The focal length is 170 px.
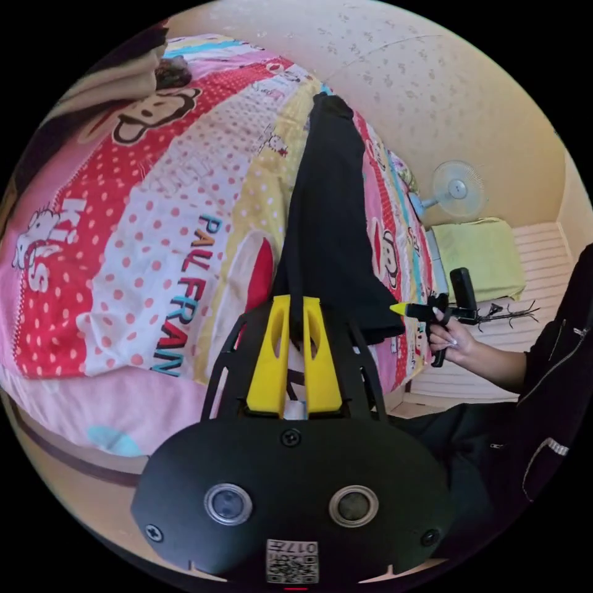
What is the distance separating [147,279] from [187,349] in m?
0.073

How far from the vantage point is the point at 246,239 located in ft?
0.625

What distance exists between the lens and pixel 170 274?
130mm

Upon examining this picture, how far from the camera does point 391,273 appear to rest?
1.674 feet

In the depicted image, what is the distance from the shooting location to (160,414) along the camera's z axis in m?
0.105

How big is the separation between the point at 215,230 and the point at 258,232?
2.12 inches

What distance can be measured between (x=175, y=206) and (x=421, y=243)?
1282mm

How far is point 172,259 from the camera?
13.4 cm

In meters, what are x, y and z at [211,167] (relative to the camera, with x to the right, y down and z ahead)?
(-0.113, -0.177, 0.170)

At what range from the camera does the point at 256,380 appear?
0.232ft

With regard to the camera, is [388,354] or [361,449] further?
[388,354]

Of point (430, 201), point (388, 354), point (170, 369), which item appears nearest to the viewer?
point (170, 369)

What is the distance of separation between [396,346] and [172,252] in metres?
0.529

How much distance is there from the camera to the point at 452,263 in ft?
5.280

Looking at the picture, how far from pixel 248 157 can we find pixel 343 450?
12.85 inches

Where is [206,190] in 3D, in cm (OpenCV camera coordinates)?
(-10.9, -13.4, 16.6)

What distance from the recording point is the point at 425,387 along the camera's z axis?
2113 mm

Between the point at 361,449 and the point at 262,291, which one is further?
the point at 262,291

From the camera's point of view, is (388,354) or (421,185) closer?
(388,354)

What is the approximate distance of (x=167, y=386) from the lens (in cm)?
11.8

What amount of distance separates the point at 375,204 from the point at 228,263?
571mm

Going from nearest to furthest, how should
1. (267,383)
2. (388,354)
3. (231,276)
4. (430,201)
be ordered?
(267,383), (231,276), (388,354), (430,201)

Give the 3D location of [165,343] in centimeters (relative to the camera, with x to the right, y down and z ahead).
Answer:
(-9.8, 3.0, 10.5)
